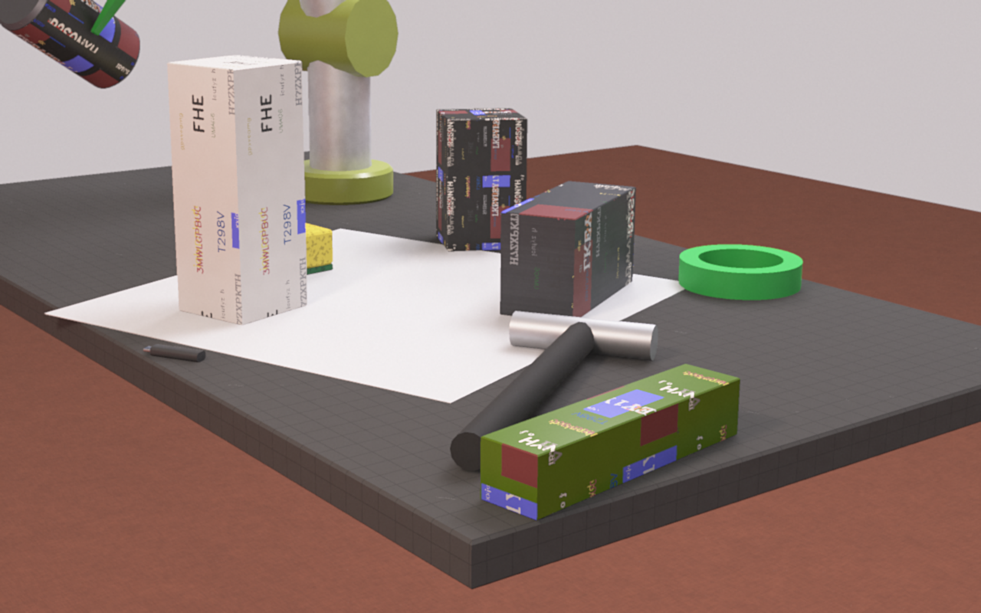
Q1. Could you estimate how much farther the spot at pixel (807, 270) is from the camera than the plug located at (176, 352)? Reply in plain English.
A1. Behind the plug located at (176, 352), at a greater camera distance, sits the spot at pixel (807, 270), by 394 cm.

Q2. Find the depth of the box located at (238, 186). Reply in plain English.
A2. The depth of the box located at (238, 186) is 117 cm.

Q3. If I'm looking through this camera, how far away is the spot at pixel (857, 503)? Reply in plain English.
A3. The estimated depth of the spot at pixel (857, 503) from the camera is 311 cm.

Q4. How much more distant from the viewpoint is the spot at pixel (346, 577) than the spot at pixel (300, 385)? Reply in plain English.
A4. Compared with the spot at pixel (300, 385), the spot at pixel (346, 577) is farther from the lens by 169 cm.

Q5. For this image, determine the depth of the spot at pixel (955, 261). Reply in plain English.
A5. The distance between the lens and the spot at pixel (955, 261) is 520 cm.

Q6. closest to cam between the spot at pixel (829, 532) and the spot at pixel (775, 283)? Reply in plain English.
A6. Weighing the spot at pixel (829, 532) against the spot at pixel (775, 283) for camera distance, the nearer is the spot at pixel (775, 283).

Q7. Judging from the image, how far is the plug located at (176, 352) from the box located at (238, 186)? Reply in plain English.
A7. The direct distance between the plug located at (176, 352) and the box located at (238, 186) works out to 15 cm.

